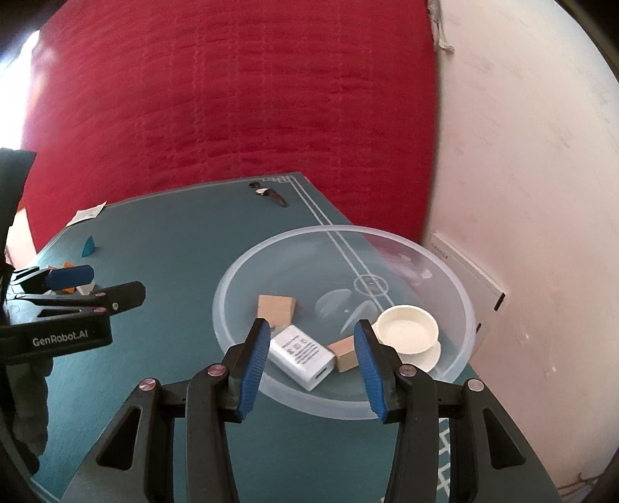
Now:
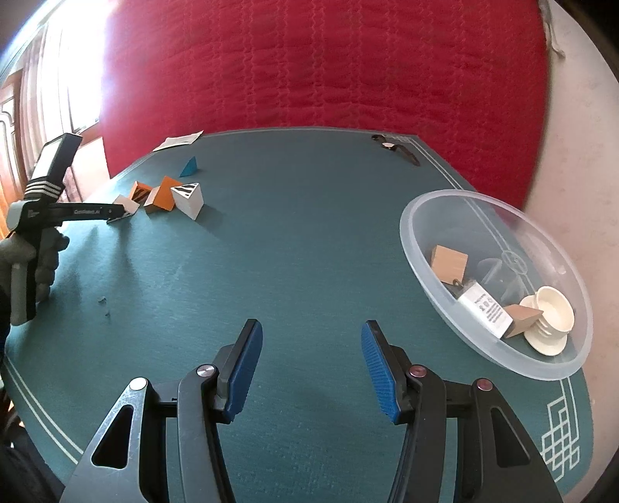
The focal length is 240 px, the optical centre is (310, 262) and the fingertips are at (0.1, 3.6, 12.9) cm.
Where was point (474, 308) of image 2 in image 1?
[280, 354]
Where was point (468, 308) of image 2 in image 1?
[273, 355]
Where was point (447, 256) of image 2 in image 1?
[271, 303]
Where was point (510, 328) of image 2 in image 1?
[332, 365]
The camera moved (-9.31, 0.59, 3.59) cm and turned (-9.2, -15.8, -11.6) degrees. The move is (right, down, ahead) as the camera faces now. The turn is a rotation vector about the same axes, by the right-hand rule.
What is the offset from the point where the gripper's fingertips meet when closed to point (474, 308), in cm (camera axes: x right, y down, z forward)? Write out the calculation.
In image 1: (280, 354)
Lens distortion: too large to triangulate
Depth ≈ 12.8 cm
Right of the camera ≈ 10.7 cm
Down from the camera ≈ 3.0 cm
Offset = (right, down, depth) − fingertips = (10.7, 3.0, 12.8) − (0.1, 3.6, 12.9) = (10.6, -0.6, -0.1) cm
Would closing now pinch that exact spot? no
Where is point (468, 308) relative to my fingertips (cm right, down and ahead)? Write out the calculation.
In image 1: (273, 355)
Lens distortion: too large to triangulate
Depth ≈ 13.1 cm
Right of the camera ≈ 10.5 cm
Down from the camera ≈ 3.1 cm
Offset = (right, down, depth) − fingertips = (10.5, 3.1, 13.1) − (0.1, 3.6, 12.9) = (10.4, -0.5, 0.2) cm
Would closing now pinch that exact spot? no
